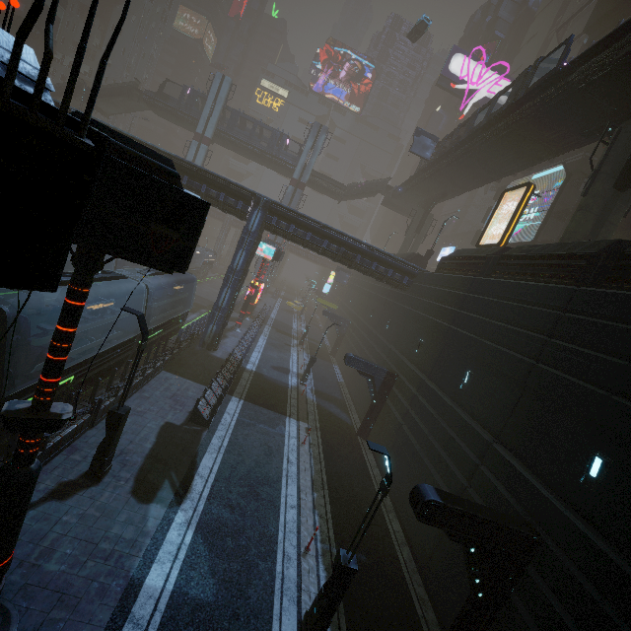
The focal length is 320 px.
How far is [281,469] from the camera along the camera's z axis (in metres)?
14.5

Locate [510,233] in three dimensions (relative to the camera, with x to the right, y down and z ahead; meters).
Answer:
(11.23, -4.75, 18.20)

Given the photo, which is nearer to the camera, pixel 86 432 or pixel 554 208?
pixel 86 432

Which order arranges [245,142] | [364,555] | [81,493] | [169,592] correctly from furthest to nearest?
[245,142]
[364,555]
[81,493]
[169,592]

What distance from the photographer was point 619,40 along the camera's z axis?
14.3m

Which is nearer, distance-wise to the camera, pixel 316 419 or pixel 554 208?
pixel 316 419

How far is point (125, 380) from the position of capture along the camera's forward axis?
612 inches

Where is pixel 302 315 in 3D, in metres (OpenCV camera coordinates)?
(-2.49, -0.09, 59.09)

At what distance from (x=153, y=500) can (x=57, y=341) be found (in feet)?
25.9

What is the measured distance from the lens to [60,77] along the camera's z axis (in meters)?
60.1

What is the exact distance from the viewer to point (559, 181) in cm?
2892

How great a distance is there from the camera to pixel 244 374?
22.8 m

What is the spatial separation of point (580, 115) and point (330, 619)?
26642mm

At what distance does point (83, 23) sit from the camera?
197 ft

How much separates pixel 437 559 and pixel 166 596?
9299mm

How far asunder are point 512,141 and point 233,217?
60229 mm

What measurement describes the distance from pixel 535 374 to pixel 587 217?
397 inches

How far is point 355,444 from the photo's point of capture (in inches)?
779

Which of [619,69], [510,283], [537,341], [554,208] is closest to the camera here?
[537,341]

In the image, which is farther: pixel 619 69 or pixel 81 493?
pixel 619 69

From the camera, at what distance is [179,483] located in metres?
11.4

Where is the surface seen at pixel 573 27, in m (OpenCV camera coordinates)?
(38.89, -43.50, 47.59)

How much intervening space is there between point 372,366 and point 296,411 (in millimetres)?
5792
